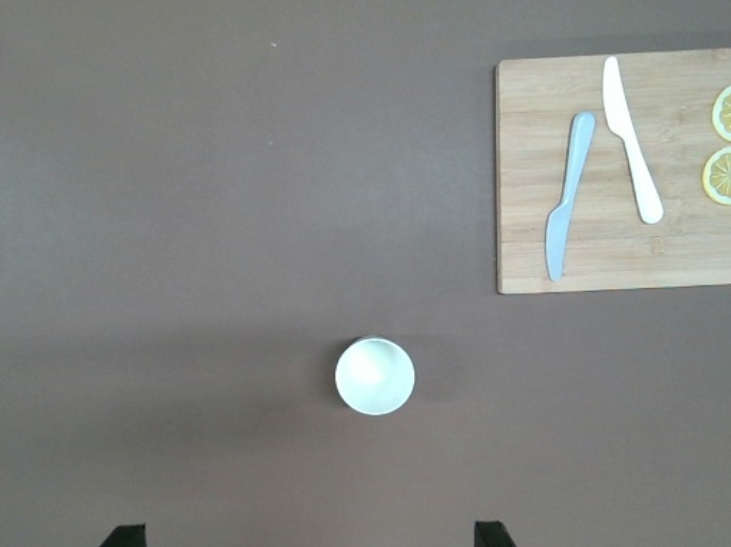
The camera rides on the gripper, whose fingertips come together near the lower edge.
**Question:** How far should the end effector advance along its axis to be level with the cup? Report lengths in cm.
**Answer:** 44.2 centimetres.

**Question:** On which side, left or right, of the fingers is the cup?
**Answer:** Right.

